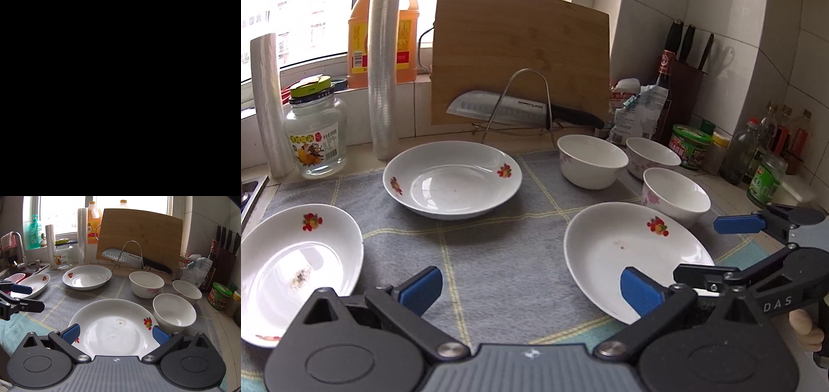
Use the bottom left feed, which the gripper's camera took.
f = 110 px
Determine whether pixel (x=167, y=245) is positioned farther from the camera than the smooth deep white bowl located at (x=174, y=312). Yep.
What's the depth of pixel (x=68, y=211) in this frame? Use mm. That's 548 mm.
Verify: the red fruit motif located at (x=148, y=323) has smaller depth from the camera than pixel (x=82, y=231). Yep.
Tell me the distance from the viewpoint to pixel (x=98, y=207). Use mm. Approximately 436 mm.
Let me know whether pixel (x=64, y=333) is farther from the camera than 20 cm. Nope.
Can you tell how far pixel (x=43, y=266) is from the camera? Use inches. The depth is 21.9 in.
